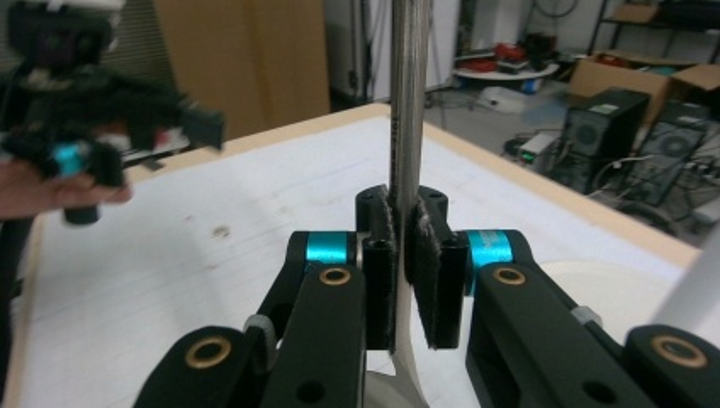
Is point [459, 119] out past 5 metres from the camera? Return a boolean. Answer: false
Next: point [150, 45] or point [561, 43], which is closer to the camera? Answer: point [150, 45]
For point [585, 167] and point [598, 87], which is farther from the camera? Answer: point [598, 87]
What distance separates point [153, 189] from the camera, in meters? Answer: about 0.48 metres
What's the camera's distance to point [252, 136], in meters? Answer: about 0.66 metres
